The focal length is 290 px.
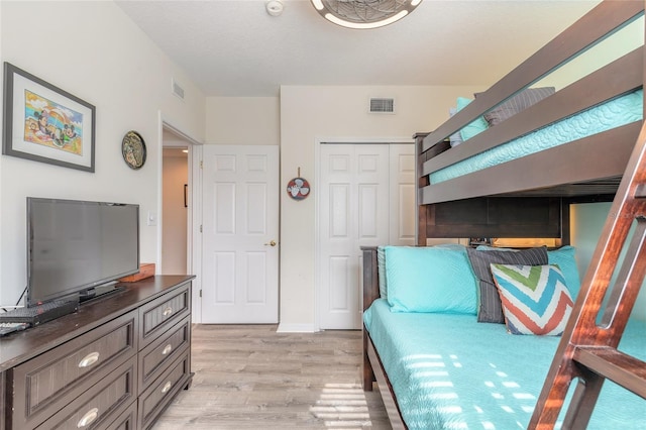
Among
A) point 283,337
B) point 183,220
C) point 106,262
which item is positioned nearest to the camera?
point 106,262

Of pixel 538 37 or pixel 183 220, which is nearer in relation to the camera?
pixel 538 37

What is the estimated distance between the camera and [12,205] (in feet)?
4.12

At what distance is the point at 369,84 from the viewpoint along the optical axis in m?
3.07

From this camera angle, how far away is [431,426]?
2.75ft

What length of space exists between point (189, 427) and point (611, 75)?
7.78ft

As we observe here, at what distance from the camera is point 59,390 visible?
39.8 inches

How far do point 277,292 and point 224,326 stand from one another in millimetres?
679

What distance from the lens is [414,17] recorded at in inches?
79.5

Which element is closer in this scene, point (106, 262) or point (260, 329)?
point (106, 262)

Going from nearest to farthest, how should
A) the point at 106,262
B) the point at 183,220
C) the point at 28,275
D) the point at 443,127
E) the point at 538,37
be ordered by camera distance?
the point at 28,275 < the point at 106,262 < the point at 443,127 < the point at 538,37 < the point at 183,220

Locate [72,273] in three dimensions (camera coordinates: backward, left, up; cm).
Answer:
(-131, 113, -26)

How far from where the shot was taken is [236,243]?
3.34 metres

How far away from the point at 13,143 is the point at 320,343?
2.53 m

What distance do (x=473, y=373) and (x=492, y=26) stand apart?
2340mm

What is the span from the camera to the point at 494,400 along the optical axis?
85cm

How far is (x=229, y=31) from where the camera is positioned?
7.14ft

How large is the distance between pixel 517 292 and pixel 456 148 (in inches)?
32.0

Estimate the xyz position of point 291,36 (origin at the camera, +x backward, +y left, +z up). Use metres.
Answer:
(-2.25, 0.25, 1.37)

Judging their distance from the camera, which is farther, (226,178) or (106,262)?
(226,178)

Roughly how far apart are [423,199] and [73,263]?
82.3 inches

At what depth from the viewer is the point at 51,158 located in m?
1.41

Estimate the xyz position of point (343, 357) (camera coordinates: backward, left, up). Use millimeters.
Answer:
(-2498, -178, -1226)
